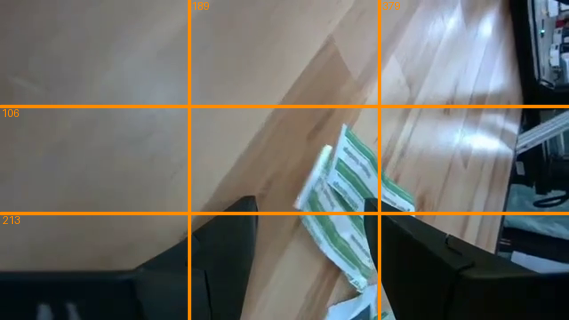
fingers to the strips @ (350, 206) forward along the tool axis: 3.3 cm
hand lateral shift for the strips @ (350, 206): 2.2 cm right
